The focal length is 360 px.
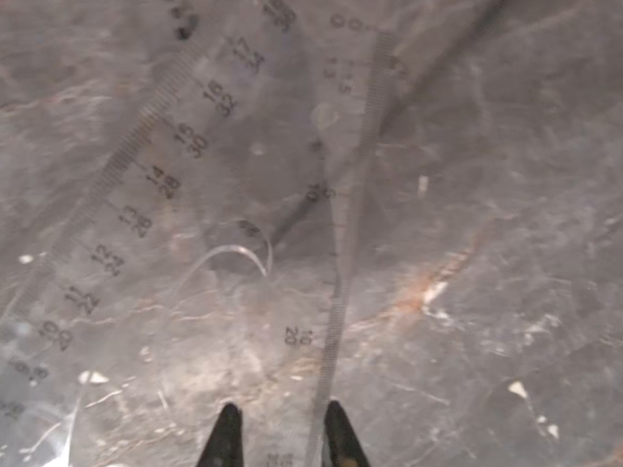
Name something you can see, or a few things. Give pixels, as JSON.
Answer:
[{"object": "clear ruler", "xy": [218, 130]}]

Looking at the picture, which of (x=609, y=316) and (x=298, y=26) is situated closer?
(x=298, y=26)

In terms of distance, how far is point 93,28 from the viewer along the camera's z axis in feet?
0.331

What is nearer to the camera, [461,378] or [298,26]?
[298,26]

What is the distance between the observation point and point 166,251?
0.121 m

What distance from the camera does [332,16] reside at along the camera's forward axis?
0.107 metres

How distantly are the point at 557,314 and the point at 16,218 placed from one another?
19.6 centimetres

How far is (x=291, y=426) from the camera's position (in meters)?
0.144

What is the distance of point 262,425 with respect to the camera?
0.466 feet

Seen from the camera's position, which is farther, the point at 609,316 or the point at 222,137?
the point at 609,316

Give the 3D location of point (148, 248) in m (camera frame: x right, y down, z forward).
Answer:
(-0.057, 0.005, 0.120)

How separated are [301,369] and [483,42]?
0.398 feet

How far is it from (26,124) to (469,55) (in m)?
0.141

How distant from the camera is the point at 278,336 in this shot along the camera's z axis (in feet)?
0.436

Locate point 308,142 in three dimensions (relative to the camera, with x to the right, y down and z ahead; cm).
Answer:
(-0.2, -2.8, 11.6)

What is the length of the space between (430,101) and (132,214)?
0.342 feet

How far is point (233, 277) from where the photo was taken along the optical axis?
0.412ft

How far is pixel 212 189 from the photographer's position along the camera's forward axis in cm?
11.7
